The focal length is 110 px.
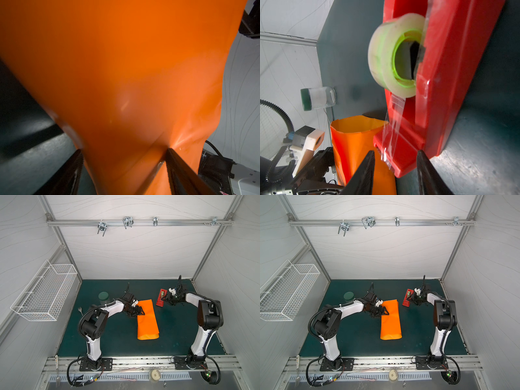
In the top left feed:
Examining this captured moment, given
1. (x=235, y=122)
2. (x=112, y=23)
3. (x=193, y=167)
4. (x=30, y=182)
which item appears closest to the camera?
(x=112, y=23)

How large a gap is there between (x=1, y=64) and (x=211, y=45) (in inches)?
5.21

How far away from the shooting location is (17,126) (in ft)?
0.244

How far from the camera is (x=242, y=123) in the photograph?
59.0cm

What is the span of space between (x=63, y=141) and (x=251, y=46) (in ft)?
2.189

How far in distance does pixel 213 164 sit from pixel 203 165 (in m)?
0.028

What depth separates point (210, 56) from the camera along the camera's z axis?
0.246ft

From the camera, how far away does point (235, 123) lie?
0.611 metres

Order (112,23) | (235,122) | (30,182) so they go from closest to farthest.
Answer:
(112,23) < (30,182) < (235,122)

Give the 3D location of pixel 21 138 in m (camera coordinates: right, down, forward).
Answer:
(-0.082, 0.029, 0.078)

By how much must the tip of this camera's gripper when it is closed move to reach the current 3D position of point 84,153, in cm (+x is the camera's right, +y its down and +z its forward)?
(-3.0, -0.8, -1.3)

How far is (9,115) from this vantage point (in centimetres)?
7.0

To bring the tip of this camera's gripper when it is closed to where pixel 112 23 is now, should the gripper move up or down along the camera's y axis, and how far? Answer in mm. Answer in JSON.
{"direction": "up", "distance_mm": 78}

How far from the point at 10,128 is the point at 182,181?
0.397ft

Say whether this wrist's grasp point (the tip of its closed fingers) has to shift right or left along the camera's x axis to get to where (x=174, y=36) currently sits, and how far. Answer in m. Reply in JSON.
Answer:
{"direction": "right", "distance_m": 0.028}

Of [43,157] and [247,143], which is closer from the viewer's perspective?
[43,157]

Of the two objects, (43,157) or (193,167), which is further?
(193,167)

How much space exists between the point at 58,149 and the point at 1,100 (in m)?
0.058

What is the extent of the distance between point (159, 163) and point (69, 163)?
0.250ft

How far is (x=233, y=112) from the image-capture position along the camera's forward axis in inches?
23.32

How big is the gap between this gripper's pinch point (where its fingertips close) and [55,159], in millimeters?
66

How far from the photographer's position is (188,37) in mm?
62

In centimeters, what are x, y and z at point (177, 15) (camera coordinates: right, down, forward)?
(2.4, -3.9, 5.5)

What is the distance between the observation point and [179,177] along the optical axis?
7.5cm

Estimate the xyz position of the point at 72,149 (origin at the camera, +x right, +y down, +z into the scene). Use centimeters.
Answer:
(-6.0, 5.0, 11.0)

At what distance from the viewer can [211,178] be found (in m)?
0.363

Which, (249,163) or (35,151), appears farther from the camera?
(249,163)
